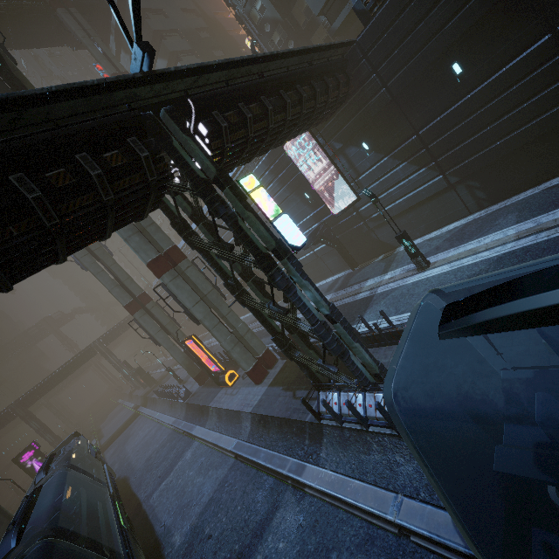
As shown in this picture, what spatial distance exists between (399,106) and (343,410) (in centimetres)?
1657

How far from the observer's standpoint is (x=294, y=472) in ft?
34.5

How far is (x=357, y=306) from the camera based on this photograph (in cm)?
1759

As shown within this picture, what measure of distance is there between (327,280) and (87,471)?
77.4 feet

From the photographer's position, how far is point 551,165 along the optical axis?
45.7 feet

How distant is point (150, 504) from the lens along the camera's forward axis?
17.4 m

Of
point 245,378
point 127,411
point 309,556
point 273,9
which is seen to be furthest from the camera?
point 127,411

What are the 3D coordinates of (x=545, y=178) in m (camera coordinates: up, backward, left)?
(5.17, -14.34, -13.64)

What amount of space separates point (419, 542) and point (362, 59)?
20.7 meters

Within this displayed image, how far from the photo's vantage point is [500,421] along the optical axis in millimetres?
4457

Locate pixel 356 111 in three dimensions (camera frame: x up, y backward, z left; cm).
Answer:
(1030, -1712, -474)

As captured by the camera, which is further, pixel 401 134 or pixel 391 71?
pixel 401 134

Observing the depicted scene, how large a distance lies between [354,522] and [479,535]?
6.50m

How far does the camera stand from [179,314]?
56.1 metres

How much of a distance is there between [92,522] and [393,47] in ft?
87.7

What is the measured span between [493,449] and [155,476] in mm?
23351

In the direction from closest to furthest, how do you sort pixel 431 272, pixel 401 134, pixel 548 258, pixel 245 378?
pixel 548 258 < pixel 431 272 < pixel 401 134 < pixel 245 378

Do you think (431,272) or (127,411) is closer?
(431,272)

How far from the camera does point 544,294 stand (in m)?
2.38

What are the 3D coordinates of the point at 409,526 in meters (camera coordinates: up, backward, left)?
(-5.90, -6.69, -3.10)

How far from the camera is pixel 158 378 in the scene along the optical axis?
157 feet

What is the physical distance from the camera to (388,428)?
28.8 ft

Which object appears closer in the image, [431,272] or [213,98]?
[213,98]
